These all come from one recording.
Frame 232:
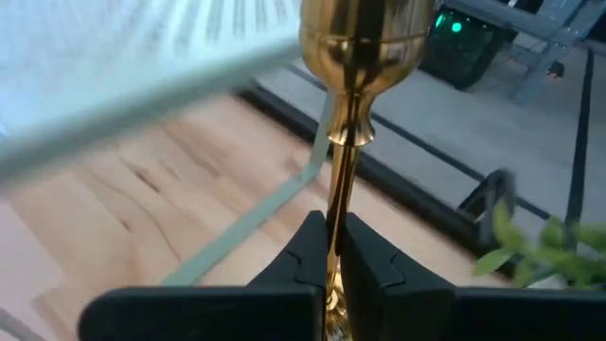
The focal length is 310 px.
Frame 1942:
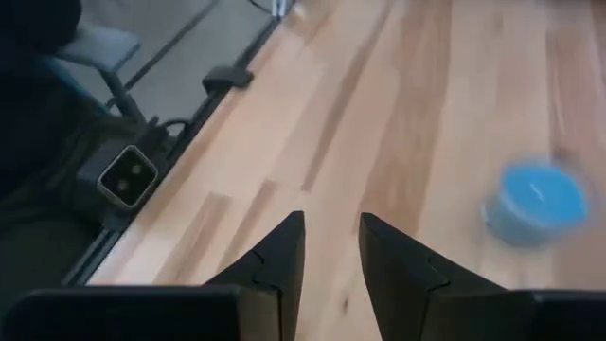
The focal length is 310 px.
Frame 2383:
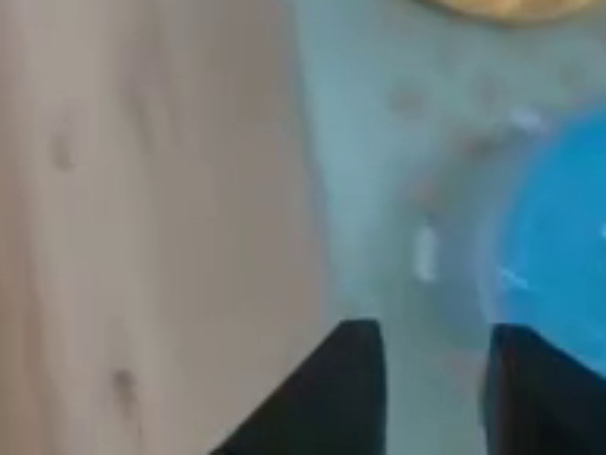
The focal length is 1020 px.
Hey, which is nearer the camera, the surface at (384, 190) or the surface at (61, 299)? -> The surface at (384, 190).
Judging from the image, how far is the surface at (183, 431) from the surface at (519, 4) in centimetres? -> 19.9 centimetres.
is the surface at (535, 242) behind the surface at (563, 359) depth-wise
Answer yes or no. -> Yes.
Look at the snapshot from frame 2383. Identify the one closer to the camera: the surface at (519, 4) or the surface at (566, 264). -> The surface at (566, 264).
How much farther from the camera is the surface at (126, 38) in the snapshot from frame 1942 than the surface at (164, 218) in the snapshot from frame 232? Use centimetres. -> 37.6 centimetres.
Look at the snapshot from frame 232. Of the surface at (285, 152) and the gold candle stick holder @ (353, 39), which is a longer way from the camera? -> The surface at (285, 152).
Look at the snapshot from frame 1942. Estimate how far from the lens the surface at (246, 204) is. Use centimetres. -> 26.0 centimetres.
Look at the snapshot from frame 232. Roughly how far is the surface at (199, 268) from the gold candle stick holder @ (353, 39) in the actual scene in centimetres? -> 19.4 centimetres.
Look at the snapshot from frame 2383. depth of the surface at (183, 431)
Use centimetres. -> 32.4 centimetres.
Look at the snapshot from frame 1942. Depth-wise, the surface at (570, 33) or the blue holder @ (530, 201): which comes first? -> The blue holder @ (530, 201).
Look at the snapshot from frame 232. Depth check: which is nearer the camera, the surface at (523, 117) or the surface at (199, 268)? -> The surface at (199, 268).
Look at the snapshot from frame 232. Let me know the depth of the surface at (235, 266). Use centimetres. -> 22.1 centimetres.
